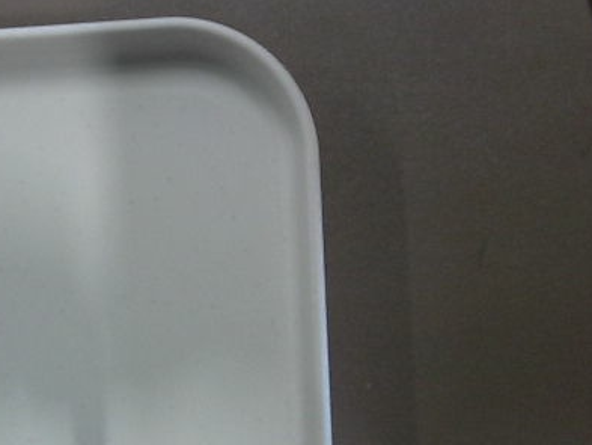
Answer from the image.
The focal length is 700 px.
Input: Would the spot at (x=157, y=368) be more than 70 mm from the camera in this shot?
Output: yes
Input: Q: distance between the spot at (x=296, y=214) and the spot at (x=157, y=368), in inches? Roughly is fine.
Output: Around 2 in, point to point.
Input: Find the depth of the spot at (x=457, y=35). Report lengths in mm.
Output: 177 mm or so.
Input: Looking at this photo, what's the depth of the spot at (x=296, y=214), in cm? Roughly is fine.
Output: The camera is 18 cm from the spot at (x=296, y=214).
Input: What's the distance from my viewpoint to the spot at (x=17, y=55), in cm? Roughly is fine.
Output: Approximately 18 cm.
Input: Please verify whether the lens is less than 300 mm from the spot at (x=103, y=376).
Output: yes
